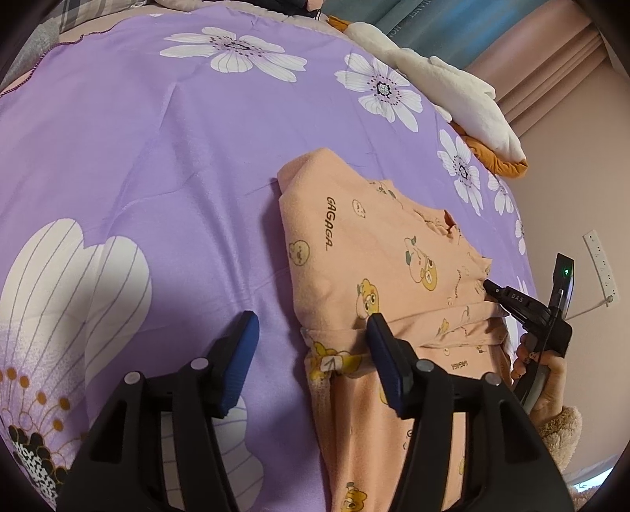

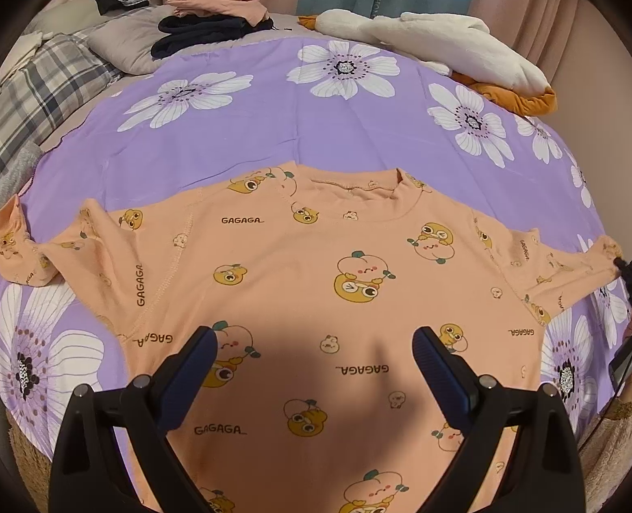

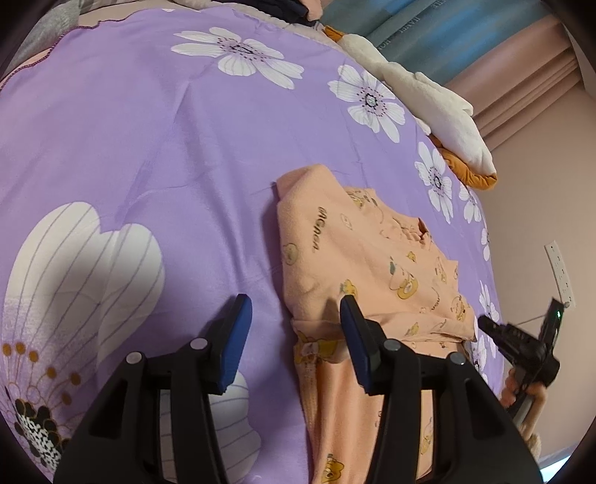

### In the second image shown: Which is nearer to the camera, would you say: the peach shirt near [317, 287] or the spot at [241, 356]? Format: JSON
{"value": "spot at [241, 356]"}

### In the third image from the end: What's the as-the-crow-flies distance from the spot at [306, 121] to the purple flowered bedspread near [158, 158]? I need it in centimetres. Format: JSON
{"value_cm": 16.4}

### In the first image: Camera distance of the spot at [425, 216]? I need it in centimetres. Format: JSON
{"value_cm": 25.4}

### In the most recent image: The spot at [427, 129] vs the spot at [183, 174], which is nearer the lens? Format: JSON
{"value": "spot at [183, 174]"}

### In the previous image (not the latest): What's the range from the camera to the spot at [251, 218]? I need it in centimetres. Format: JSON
{"value_cm": 19.7}

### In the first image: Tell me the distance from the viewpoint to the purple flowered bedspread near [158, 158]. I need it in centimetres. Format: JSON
{"value_cm": 11.4}

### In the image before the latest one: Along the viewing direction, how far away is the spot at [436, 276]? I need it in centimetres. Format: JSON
{"value_cm": 18.9}

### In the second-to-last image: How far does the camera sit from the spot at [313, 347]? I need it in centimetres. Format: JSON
{"value_cm": 14.8}

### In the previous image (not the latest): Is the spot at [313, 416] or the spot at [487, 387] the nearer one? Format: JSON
{"value": "spot at [487, 387]"}

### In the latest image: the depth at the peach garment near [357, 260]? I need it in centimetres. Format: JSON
{"value_cm": 14.9}

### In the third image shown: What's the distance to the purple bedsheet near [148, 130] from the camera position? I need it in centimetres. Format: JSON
{"value_cm": 11.8}

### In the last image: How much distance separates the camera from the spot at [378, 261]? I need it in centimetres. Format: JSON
{"value_cm": 15.8}

